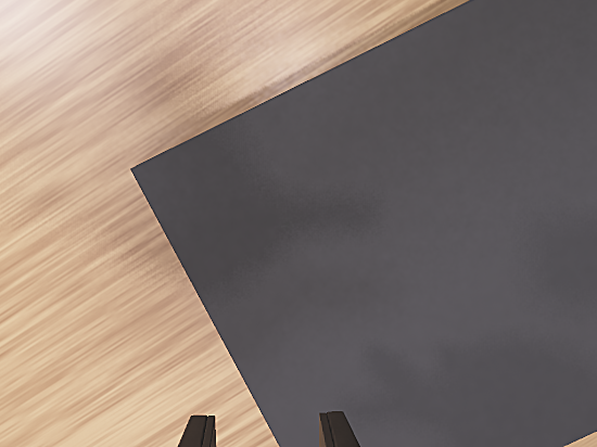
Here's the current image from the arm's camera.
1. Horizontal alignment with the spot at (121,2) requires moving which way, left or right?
left
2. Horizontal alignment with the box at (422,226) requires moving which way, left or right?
right
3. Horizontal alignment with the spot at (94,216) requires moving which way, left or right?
left
